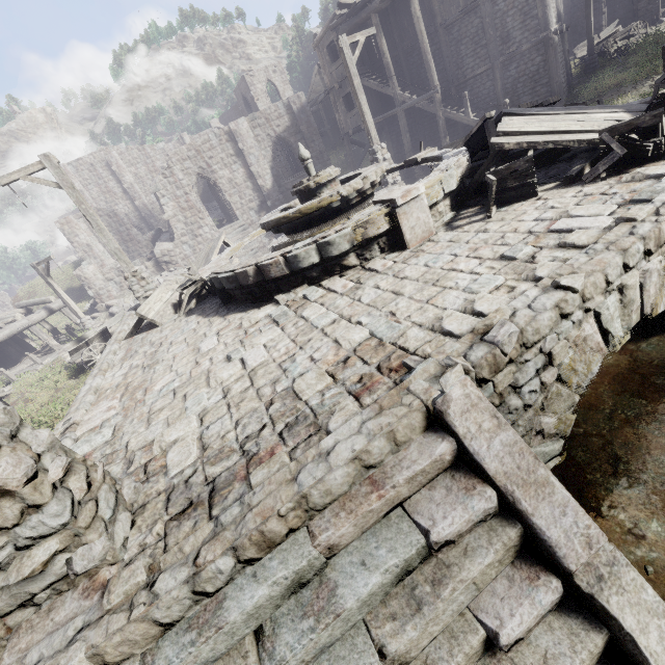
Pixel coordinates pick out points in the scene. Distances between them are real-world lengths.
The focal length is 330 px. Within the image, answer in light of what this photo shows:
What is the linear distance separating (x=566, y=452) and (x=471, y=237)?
2.86 meters

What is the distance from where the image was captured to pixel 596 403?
3504mm

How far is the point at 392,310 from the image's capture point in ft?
12.4

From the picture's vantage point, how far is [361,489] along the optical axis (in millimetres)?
2152

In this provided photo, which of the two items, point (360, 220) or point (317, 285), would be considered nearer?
point (360, 220)

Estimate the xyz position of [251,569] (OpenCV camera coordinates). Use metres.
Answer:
(-0.49, 1.43, 2.00)

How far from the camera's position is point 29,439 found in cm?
231

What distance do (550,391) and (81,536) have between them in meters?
3.65

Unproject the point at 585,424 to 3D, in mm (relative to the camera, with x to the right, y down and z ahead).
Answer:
(2564, 932, 3369)

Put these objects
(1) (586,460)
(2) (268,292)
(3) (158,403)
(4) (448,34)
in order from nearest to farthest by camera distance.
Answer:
1. (1) (586,460)
2. (3) (158,403)
3. (2) (268,292)
4. (4) (448,34)

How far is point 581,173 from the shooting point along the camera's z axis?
4.75 m

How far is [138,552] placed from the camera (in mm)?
2318

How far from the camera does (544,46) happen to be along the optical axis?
54.6 ft

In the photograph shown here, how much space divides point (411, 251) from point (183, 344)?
4237 millimetres

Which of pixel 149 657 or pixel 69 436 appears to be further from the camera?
pixel 69 436

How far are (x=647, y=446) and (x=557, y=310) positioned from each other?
1.65 meters

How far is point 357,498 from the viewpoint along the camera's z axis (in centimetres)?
211

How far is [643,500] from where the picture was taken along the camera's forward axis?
8.75 feet

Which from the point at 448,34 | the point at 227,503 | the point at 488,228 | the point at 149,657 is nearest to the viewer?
the point at 149,657

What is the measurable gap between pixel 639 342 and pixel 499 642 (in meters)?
3.77

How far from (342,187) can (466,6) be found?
762 inches

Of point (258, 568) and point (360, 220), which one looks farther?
point (360, 220)

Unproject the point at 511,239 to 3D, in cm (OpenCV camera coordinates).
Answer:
(217, -113, 403)
